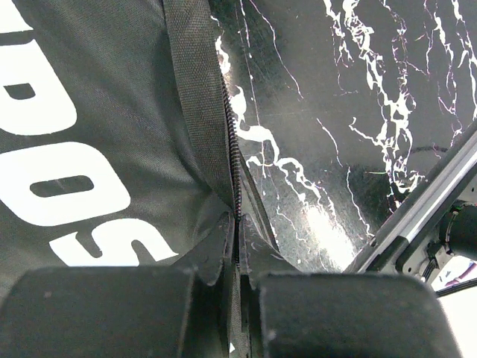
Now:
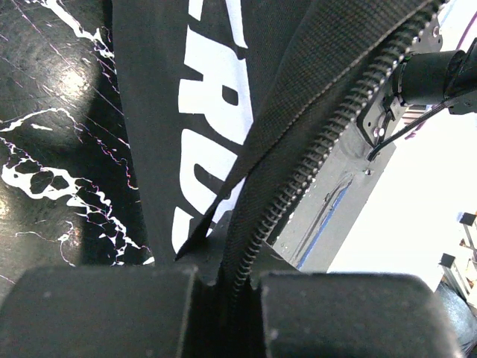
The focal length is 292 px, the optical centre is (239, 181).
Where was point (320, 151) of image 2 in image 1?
moved
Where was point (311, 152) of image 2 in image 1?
moved
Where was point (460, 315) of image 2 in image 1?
out of view
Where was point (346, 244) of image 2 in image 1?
out of view
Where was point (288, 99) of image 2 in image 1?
moved
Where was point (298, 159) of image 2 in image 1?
moved
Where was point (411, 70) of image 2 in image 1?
[461, 222]
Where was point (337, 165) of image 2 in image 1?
hidden
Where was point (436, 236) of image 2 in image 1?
out of view
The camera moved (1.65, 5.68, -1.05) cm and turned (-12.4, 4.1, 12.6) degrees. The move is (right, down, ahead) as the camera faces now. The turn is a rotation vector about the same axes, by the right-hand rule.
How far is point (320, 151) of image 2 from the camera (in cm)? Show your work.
Same point in image 1: it moved, so can't triangulate
Estimated depth ≈ 6.3 cm
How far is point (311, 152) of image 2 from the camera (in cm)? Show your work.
Same point in image 1: it moved, so can't triangulate
Estimated depth ≈ 6.3 cm
